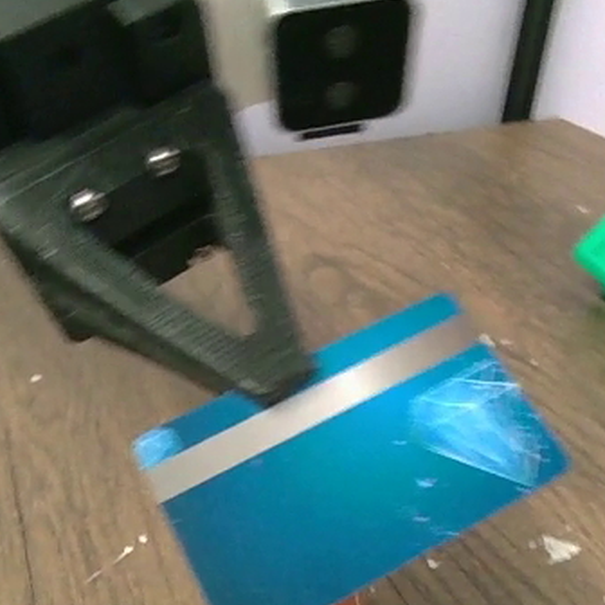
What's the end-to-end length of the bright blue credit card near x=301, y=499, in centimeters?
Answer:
8.4 cm
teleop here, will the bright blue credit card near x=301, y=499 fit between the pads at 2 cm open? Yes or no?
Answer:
no
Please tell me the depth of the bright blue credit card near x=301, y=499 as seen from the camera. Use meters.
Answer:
0.154 m
